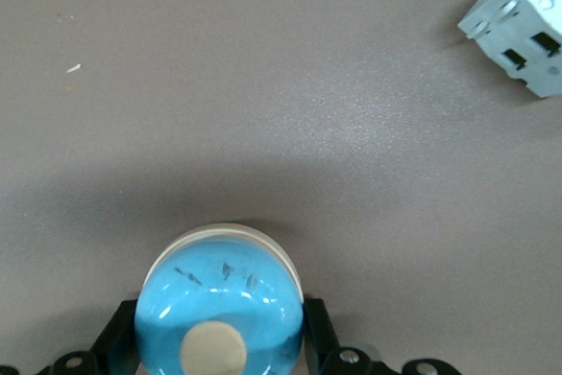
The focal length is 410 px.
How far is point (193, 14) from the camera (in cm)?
16.0
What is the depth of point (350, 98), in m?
0.156
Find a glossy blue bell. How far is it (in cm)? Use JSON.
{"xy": [219, 336], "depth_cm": 12.1}
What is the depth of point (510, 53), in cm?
14.2
